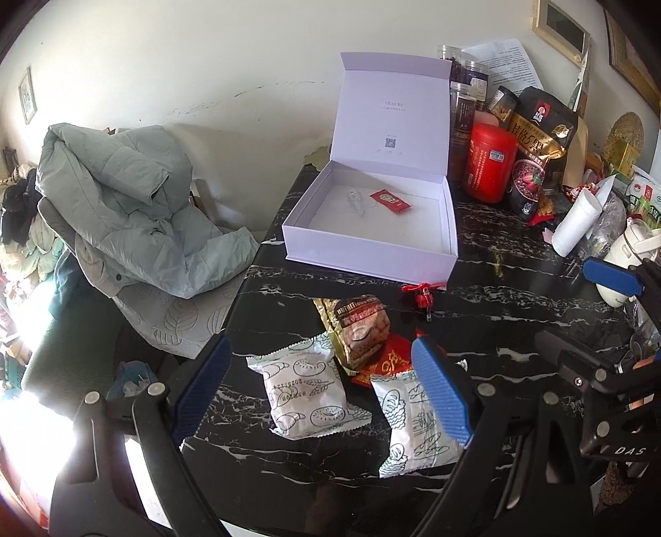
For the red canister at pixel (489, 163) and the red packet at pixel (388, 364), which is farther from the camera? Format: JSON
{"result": "red canister"}
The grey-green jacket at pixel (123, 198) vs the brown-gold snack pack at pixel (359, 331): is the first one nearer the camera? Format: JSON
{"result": false}
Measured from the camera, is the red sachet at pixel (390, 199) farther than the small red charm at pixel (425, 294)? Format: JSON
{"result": true}
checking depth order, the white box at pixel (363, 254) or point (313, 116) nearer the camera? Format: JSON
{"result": "white box at pixel (363, 254)"}
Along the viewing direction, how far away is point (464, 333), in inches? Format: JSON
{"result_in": 10.2}
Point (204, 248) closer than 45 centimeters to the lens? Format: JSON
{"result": false}
